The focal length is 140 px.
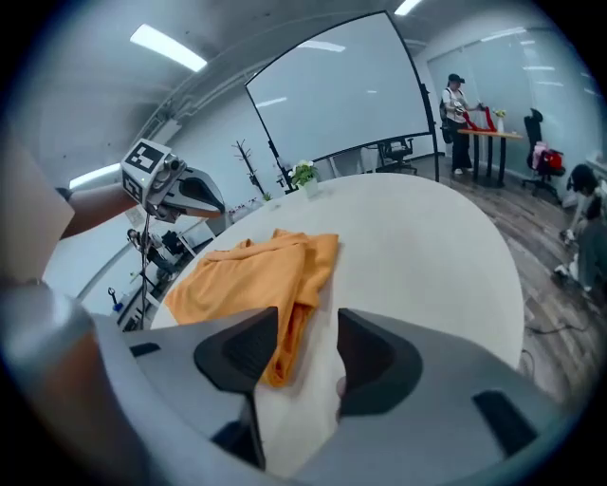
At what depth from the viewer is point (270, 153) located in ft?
8.794

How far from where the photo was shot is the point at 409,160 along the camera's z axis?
268.6 cm

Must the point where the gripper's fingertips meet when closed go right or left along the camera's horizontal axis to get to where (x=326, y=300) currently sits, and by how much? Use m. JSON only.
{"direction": "right", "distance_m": 0.028}

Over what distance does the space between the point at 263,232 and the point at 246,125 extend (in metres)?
3.284

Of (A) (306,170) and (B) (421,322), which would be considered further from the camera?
(A) (306,170)

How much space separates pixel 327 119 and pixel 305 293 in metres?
1.160

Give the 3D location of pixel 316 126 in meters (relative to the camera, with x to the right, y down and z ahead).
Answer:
(0.056, -0.854, 0.904)

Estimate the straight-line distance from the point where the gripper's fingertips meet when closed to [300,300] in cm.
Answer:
5.1

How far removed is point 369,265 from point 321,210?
0.247 metres

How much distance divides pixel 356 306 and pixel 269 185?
330.3cm

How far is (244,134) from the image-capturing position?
2460 millimetres

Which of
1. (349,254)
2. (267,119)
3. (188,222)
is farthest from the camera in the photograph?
(188,222)

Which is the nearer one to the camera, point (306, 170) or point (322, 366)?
point (322, 366)

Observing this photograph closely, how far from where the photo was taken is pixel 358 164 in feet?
9.507

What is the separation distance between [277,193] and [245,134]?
1.478 m

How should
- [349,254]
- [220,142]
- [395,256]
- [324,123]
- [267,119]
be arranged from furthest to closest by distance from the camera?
[220,142], [267,119], [324,123], [349,254], [395,256]

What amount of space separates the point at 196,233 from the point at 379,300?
4928mm

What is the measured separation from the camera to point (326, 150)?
3.288 ft

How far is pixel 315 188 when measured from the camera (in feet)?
1.913

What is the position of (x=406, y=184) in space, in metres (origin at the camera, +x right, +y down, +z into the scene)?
(0.262, -0.150, 0.326)

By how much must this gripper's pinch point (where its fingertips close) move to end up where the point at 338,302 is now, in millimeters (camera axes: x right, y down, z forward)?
(40, 17, 46)

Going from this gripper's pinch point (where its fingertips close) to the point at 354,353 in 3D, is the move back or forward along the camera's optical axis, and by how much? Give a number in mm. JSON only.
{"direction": "back", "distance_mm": 35}

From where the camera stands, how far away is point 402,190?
306 millimetres

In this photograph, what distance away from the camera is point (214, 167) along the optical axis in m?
2.794

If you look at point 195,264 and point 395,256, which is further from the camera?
point 195,264

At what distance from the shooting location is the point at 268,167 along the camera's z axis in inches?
111.20

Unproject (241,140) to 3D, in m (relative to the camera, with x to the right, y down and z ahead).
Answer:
(-1.443, -2.151, 2.518)
